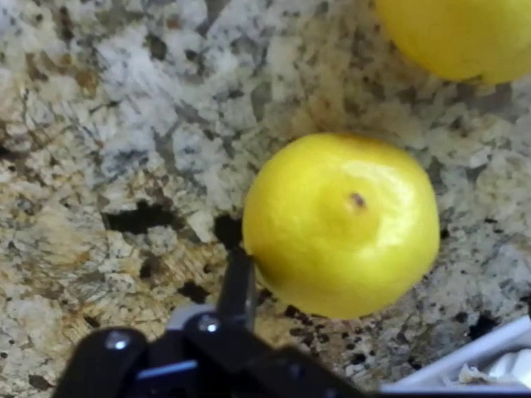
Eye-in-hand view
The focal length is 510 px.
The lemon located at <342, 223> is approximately 6.3 centimeters in width.
